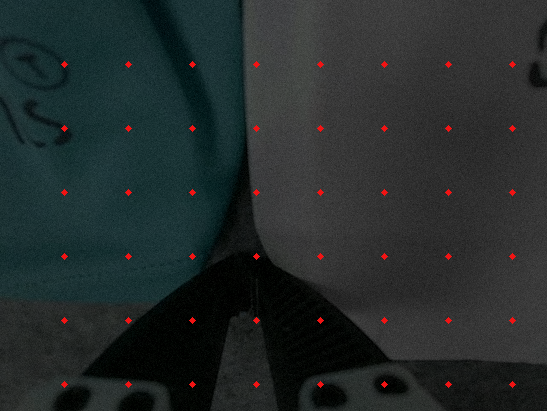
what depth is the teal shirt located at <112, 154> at 9.8cm
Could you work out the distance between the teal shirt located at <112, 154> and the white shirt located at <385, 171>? 7.3cm
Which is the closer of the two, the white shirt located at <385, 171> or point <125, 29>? Point <125, 29>
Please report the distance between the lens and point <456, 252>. 12.2cm
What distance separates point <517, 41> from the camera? 9.5cm
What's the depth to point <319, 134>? 10.1cm
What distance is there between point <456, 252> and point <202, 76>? 9.2cm
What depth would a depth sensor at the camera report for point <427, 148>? 10.7cm
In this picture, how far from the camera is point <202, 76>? 9.1cm
